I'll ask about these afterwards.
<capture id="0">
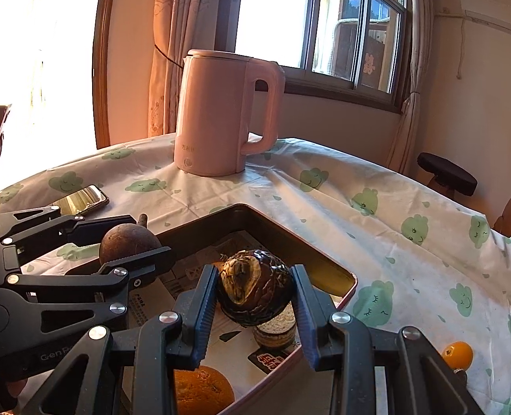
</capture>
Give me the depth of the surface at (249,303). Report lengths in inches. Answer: 3.8
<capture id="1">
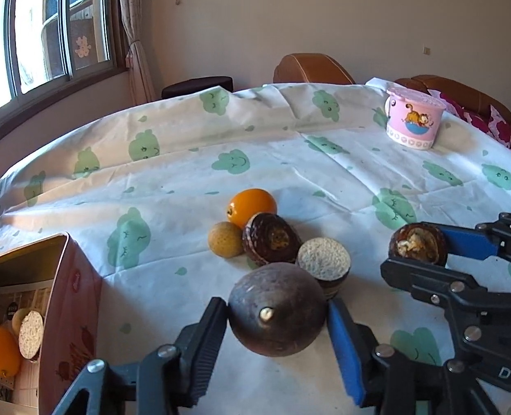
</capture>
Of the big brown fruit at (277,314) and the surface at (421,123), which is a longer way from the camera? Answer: surface at (421,123)
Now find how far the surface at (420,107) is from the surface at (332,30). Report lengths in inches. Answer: 89.2
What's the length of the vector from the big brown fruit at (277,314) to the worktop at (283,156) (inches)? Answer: 9.0
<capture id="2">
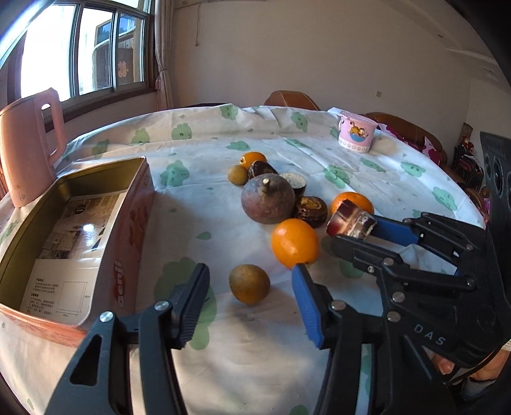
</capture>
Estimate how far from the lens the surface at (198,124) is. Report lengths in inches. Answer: 14.9
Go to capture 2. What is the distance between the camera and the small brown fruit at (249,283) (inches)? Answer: 4.3
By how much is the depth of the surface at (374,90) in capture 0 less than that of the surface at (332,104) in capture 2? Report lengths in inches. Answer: 18.0
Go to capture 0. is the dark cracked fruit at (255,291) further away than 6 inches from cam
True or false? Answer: False
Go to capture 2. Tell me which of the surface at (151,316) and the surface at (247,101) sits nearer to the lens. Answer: surface at (151,316)
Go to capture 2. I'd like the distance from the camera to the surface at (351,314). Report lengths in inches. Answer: 2.6
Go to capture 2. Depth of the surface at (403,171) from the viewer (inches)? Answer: 13.0
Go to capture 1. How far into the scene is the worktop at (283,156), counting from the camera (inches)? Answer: 11.7
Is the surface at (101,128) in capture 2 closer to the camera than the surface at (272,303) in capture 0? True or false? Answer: False
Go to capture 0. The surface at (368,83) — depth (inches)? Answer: 65.4
